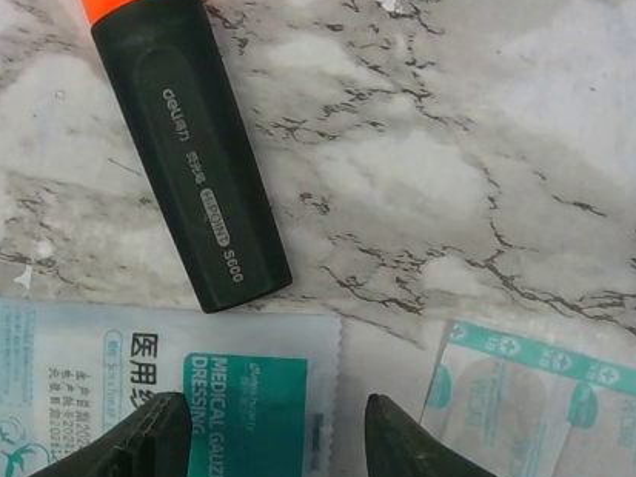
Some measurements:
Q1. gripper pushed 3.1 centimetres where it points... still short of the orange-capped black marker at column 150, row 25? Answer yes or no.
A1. Yes

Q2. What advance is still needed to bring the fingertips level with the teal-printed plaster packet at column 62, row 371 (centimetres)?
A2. About 1.5 centimetres.

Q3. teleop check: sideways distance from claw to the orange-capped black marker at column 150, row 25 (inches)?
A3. Should be 1.1 inches left.

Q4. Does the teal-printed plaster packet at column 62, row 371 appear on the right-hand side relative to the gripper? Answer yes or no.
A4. No

